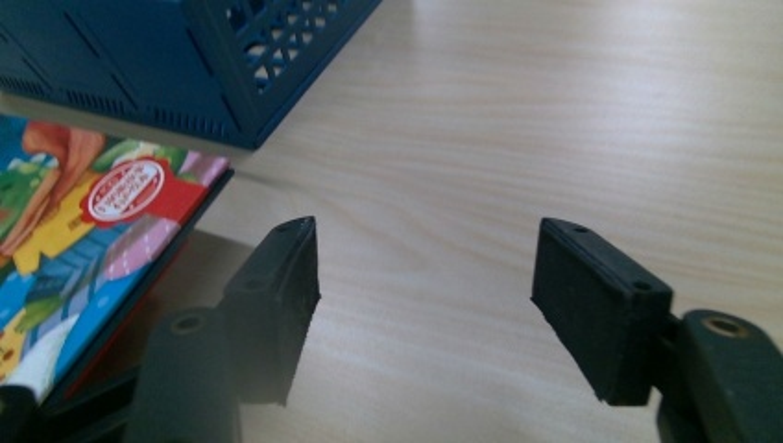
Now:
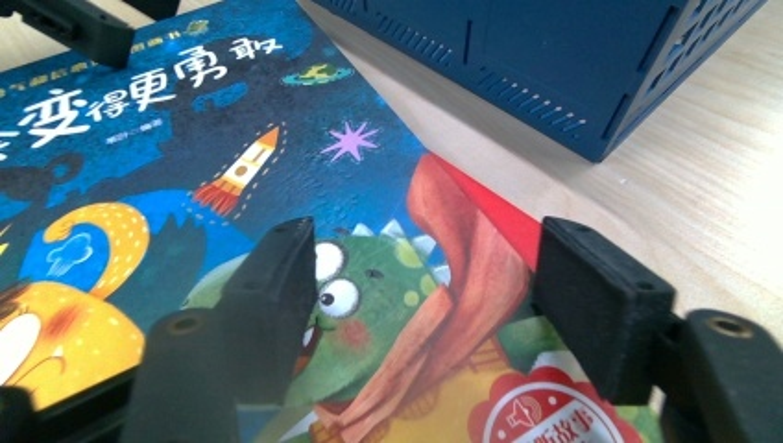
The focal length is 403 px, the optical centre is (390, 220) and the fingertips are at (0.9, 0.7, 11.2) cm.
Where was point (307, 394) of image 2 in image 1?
out of view
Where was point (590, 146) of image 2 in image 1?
[241, 140]
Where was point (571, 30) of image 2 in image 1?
[162, 61]
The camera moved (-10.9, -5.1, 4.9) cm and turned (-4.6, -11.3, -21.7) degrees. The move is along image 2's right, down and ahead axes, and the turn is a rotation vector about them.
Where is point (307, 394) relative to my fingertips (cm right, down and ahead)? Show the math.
In image 1: out of view, so can't triangulate
Depth by eye ~ 8.3 cm
Right of the camera = (x - centre x) * depth / focal length = (307 - 390) * 8.3 / 403 = -1.7 cm
Down from the camera = (y - centre y) * depth / focal length = (394 - 220) * 8.3 / 403 = 3.6 cm
From the fingertips = (right, down, depth) - fingertips = (-1.7, 3.6, 8.3) - (0.9, 0.7, 11.2) = (-2.6, 2.9, -2.9) cm
Between the fingers? no
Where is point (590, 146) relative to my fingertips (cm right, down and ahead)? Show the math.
In image 1: (241, 140)
Lens distortion: small
With the camera's turn undone = (241, 140) rotated by (4.6, 11.3, 21.7) degrees = (367, 76)
Disparity in x = 367 - 590 = -223 px
Pixels from centre = 367 - 390 = -23 px
Depth = (focal length * move right - pixels from centre * move ahead) / disparity = (403 * (-10.9) - (-23) * 4.9) / (-223) = (-4392.7 - (-112.7)) / (-223) = -4280 / (-223) = 19.2 cm
Right of the camera = (x - centre x) * depth / focal length = (590 - 390) * 19.2 / 403 = 9.5 cm
Down from the camera = (y - centre y) * depth / focal length = (146 - 220) * 19.2 / 403 = -3.5 cm
From the fingertips = (right, down, depth) - fingertips = (9.5, -3.5, 19.2) - (0.9, 0.7, 11.2) = (8.6, -4.2, 8.0) cm
Between the fingers? no
